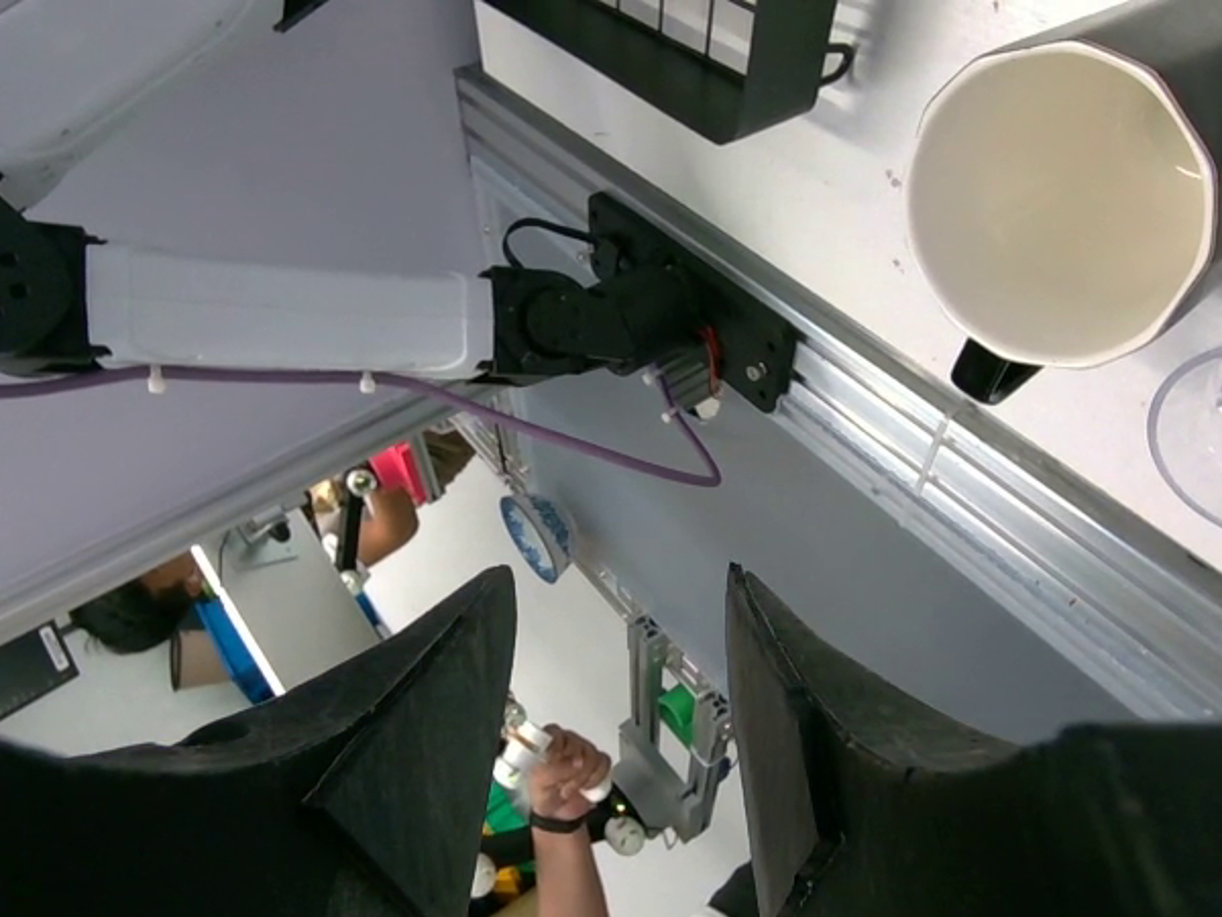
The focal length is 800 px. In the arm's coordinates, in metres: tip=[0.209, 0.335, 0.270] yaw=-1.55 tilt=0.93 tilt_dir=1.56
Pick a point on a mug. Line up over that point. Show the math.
Mug: pixel (1098, 168)
Going straight down, the gripper lands at: (1123, 276)
Error right in the image ≈ -0.036 m
Error up in the image ≈ 0.004 m
Image right, in the arm's axes = (cos(yaw), sin(yaw)) = (cos(-1.55), sin(-1.55)) = (0.021, -1.000)
Image up, in the arm's axes = (-sin(yaw), cos(yaw)) = (1.000, 0.021)
Move = error right × image right + error up × image up = -0.036 × (0.021, -1.000) + 0.004 × (1.000, 0.021) = (0.003, 0.036) m
Target = tip + move = (0.209, 0.335) + (0.003, 0.036) = (0.212, 0.371) m
Length of the move = √(0.003² + 0.036²) = 0.036 m
Already lined up (within 0.02 m)? 0.036 ≥ 0.02, so no
